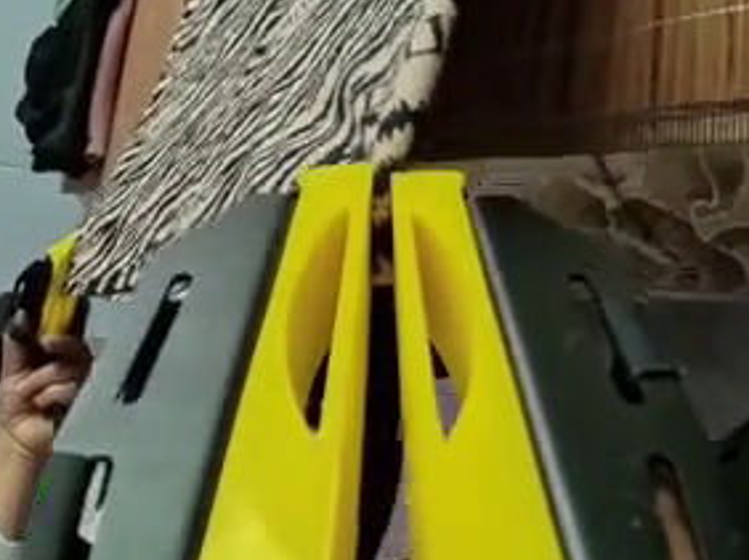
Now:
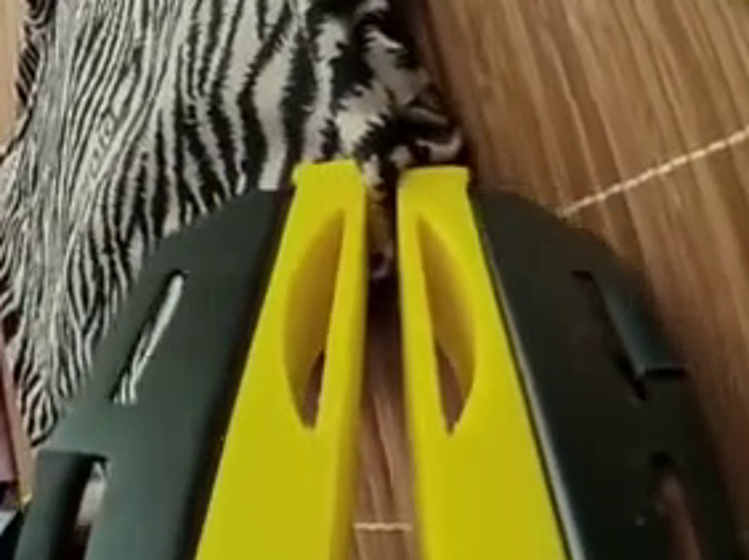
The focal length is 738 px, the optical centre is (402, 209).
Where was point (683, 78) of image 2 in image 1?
out of view
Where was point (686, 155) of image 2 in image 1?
out of view
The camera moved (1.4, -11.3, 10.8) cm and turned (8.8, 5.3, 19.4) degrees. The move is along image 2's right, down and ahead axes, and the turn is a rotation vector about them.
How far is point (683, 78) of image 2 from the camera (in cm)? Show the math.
Same point in image 1: out of view, so can't triangulate
Estimated depth ≈ 11.5 cm
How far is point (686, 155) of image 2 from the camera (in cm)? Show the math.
Same point in image 1: out of view, so can't triangulate
Estimated depth ≈ 11.5 cm
